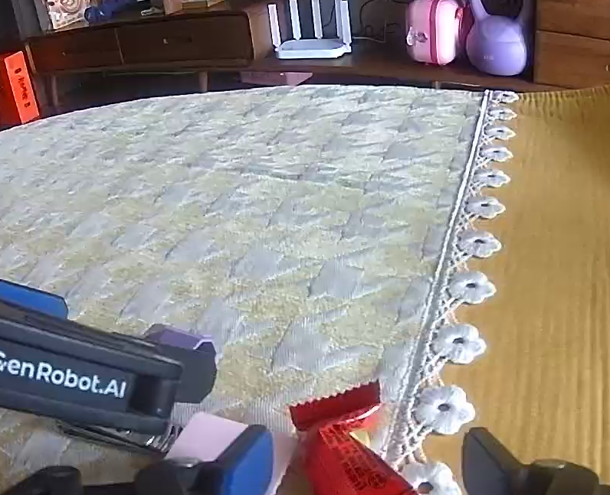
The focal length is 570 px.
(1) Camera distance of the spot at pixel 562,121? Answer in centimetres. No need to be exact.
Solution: 38cm
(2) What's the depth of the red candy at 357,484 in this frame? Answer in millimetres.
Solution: 152mm
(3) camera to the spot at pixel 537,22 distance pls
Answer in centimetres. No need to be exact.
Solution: 125cm
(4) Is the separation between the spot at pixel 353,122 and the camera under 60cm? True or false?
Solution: true
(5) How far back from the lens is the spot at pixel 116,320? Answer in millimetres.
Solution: 260mm
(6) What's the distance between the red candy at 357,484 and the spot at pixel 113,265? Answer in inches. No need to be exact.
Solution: 8in
